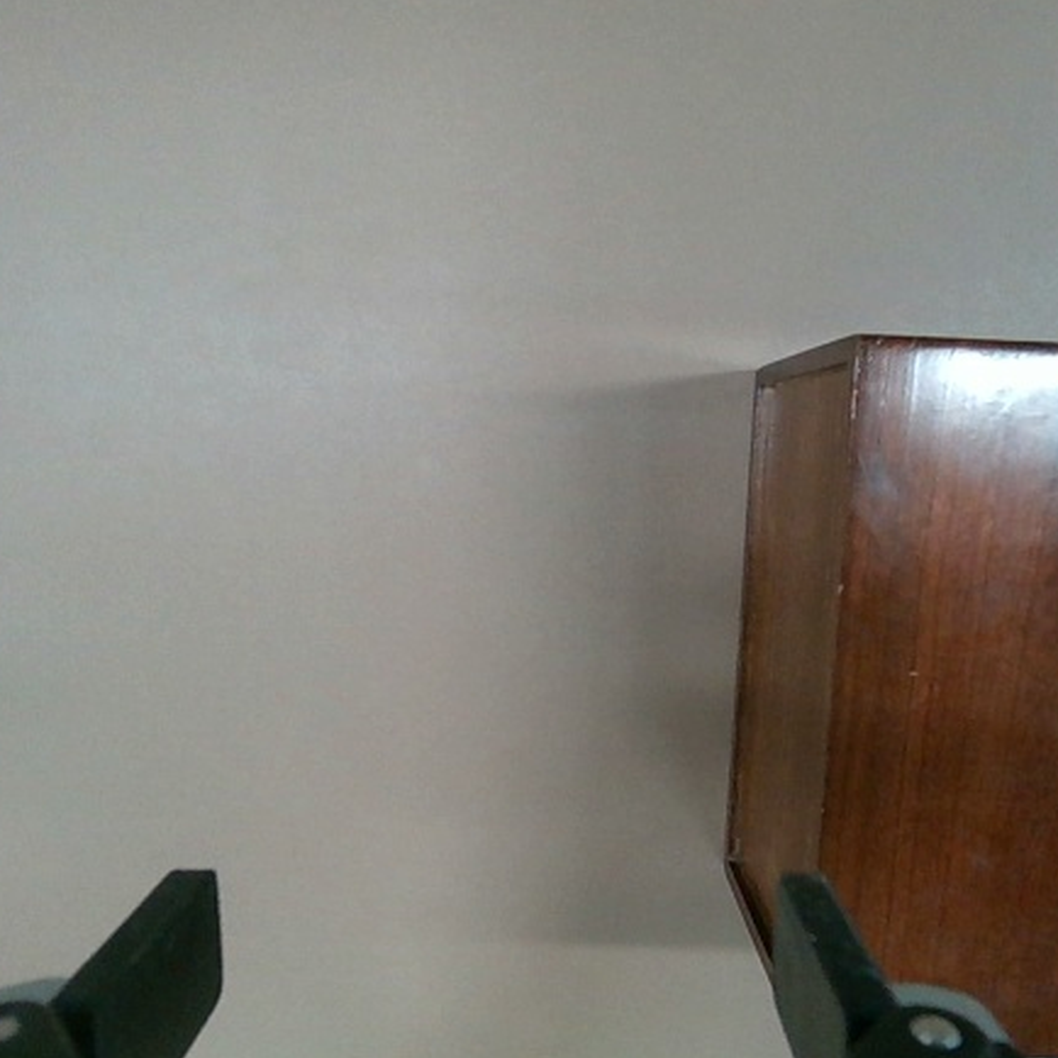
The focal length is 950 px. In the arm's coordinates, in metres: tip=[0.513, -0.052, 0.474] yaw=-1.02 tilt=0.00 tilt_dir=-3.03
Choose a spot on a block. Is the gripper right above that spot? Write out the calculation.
Block: pixel (1032, 659)
Where the gripper would land: (543, 594)
Error right in the image ≈ 0.228 m
Error up in the image ≈ -0.010 m
Image right, in the arm's axes = (cos(yaw), sin(yaw)) = (cos(-1.02), sin(-1.02)) = (0.523, -0.852)
Image up, in the arm's axes = (-sin(yaw), cos(yaw)) = (0.852, 0.523)
Move = error right · image right + error up · image up = 0.228 · (0.523, -0.852) + (-0.010) · (0.852, 0.523) = (0.111, -0.199) m
Target = tip + move = (0.513, -0.052) + (0.111, -0.199) = (0.624, -0.251) m
Length of the move = √(0.111² + (-0.199)²) = 0.228 m
Lined up (within 0.02 m)? 0.228 ≥ 0.02, so no
